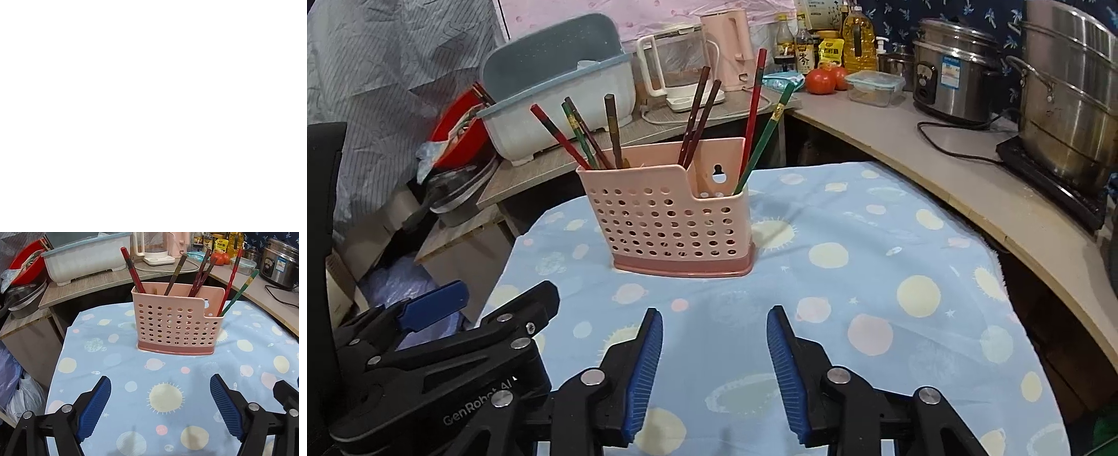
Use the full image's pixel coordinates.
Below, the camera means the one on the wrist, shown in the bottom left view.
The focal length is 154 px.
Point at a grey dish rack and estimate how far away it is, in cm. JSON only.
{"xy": [87, 250], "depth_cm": 50.0}
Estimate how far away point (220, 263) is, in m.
0.803
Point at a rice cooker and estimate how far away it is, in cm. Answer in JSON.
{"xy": [281, 265], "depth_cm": 55.1}
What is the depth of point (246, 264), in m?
0.682
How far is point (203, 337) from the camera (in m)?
0.323
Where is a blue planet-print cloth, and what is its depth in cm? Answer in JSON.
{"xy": [167, 397], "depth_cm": 27.1}
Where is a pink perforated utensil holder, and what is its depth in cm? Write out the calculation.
Pixel: (178, 322)
Endpoints: (135, 316), (222, 321)
Span in the image = sqrt((222 - 135)^2 + (321 - 316)^2) = 87 px
True span ≈ 17.8 cm
Distance from the camera = focal length * true span / span in the image = 154 * 17.8 / 87 = 31.5 cm
